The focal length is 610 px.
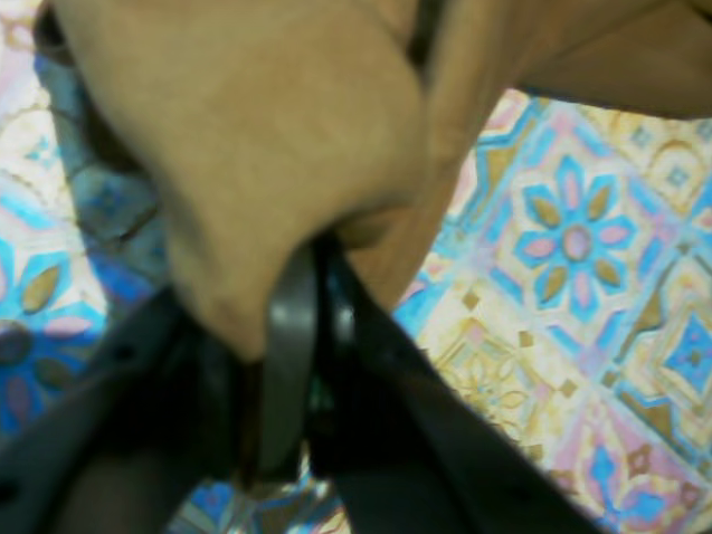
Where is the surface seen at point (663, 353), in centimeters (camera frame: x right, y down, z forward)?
(14.8, 4.3, 31.8)

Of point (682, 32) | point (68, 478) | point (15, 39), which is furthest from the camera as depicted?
point (682, 32)

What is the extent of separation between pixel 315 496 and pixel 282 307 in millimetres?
173

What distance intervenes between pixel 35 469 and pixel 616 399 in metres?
0.296

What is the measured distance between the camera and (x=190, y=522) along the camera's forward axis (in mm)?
225

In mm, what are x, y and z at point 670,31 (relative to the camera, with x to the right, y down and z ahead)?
(126, -96, 273)

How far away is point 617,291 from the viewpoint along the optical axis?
0.307 m

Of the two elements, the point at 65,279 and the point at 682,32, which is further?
the point at 682,32

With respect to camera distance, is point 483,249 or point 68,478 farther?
point 483,249

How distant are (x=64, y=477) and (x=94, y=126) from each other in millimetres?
180

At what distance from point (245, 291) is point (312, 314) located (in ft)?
0.037

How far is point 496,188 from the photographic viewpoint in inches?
11.07

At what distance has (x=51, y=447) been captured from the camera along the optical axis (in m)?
0.064

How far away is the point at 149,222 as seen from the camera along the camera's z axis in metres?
0.218

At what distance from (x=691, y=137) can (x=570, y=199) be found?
0.077 m

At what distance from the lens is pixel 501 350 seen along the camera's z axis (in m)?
0.285

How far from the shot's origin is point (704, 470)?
1.071 ft

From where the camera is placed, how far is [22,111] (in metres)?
0.202

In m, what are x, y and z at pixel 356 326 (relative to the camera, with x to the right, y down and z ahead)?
(0.000, 0.009, 0.095)

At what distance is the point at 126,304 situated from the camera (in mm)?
215

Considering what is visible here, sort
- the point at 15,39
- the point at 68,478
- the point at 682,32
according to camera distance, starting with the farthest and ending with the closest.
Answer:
the point at 682,32, the point at 15,39, the point at 68,478

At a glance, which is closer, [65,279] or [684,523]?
[65,279]

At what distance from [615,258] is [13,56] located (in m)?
0.271
